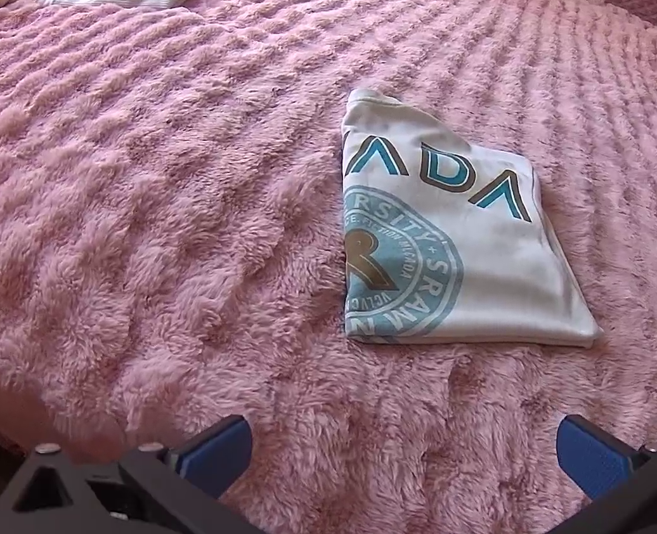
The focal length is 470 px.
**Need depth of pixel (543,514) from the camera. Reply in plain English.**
The range from the camera to pixel (543,514) is 28.1 cm.

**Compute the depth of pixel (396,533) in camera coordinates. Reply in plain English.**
The camera sees pixel (396,533) at a depth of 26.7 cm.

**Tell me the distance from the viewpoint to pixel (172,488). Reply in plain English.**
In this image, the depth of pixel (172,488) is roughly 7.6 cm.

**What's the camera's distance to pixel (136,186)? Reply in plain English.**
The camera sees pixel (136,186) at a depth of 43.2 cm.

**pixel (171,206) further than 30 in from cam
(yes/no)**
No.

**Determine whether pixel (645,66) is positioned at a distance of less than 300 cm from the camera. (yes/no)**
Yes.

